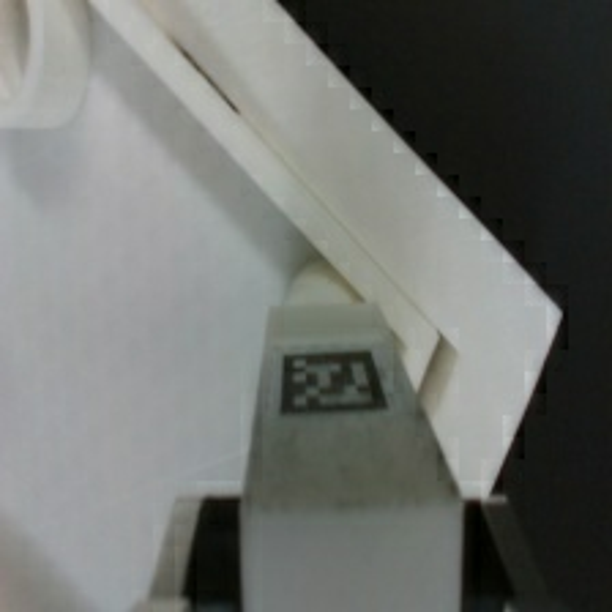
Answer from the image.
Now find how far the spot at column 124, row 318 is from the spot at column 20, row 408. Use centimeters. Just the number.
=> 5.0
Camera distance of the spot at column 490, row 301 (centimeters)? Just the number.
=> 11.8
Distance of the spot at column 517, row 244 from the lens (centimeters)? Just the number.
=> 14.4
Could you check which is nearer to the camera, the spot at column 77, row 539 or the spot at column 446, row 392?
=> spot at column 446, row 392
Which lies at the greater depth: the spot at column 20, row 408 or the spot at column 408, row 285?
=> spot at column 20, row 408
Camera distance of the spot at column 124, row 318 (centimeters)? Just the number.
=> 16.3
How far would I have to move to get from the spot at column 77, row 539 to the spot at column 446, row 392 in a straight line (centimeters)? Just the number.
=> 14.8
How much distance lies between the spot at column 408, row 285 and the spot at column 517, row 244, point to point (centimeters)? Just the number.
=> 4.8
